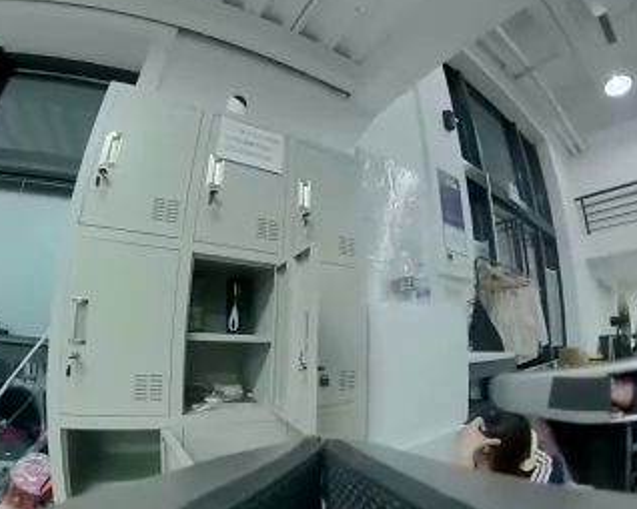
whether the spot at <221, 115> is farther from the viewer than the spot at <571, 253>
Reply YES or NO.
NO
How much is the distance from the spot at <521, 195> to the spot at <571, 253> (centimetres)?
140
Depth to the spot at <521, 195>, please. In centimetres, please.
399
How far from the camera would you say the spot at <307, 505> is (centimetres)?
8
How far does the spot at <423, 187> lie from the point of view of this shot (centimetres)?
211
